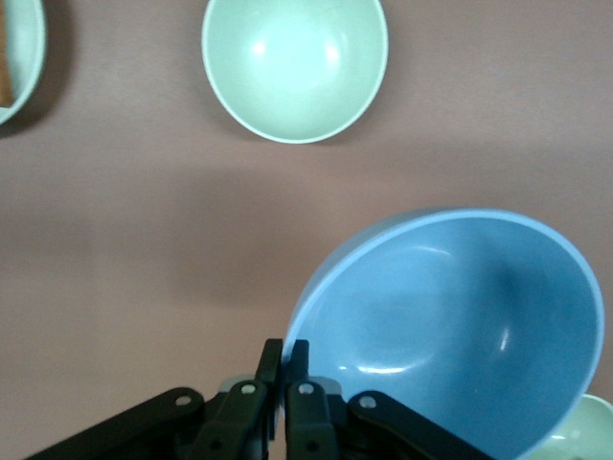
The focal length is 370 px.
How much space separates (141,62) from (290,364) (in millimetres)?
303

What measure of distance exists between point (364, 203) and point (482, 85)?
15.0 centimetres

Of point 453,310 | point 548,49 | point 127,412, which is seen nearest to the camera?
point 127,412

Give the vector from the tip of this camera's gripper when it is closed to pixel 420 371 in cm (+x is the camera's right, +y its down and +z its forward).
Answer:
(6.9, 1.0, 3.1)

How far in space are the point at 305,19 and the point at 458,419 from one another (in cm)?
30.4

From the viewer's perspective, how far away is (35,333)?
0.395 meters

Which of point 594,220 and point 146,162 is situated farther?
point 594,220

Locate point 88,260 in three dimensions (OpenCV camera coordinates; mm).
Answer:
(-223, 26, 372)

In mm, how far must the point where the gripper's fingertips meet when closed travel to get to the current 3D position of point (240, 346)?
259

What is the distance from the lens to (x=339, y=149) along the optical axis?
0.348 m

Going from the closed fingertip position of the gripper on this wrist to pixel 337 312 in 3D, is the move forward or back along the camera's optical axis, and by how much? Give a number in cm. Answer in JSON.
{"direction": "forward", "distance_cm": 2.1}

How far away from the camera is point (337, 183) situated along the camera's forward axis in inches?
14.06

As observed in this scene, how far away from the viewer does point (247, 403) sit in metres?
0.110

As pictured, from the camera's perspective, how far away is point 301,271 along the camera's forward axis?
0.383 metres

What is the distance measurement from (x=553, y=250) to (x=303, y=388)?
105 mm

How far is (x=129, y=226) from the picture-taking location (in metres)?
0.363

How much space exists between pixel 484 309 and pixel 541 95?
25.9 centimetres

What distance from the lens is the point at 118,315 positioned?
0.391 meters

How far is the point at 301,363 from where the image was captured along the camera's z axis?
0.138 meters

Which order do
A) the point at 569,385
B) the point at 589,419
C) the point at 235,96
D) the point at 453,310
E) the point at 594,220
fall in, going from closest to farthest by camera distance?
the point at 569,385
the point at 453,310
the point at 235,96
the point at 594,220
the point at 589,419

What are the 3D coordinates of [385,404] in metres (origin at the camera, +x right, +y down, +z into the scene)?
(0.022, 0.050, 0.109)

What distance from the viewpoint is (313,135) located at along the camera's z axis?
29.4 centimetres

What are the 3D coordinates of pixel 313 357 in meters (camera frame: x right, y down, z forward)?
(0.002, 0.061, 0.184)

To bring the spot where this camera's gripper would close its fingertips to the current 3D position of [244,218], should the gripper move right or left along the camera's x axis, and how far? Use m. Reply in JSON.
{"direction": "left", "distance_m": 0.053}

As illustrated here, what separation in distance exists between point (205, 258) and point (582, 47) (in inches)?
15.71

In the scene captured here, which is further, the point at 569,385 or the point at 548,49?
the point at 548,49

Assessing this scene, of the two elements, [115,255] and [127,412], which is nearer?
[127,412]
